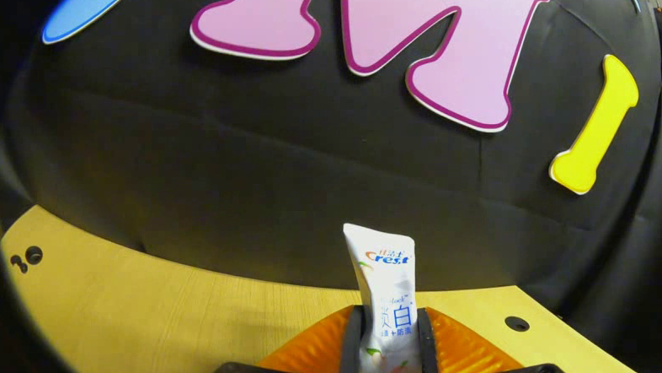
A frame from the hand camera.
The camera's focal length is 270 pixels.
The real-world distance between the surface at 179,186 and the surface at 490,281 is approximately 537 millimeters.
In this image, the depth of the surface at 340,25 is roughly 220 millimeters.
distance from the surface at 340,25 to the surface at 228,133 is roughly 160 millimeters
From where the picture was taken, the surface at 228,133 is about 253 millimeters away.
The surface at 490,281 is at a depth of 422 millimeters.
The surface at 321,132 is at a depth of 267 millimeters.
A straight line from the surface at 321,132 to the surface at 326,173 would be 50 millimeters long.
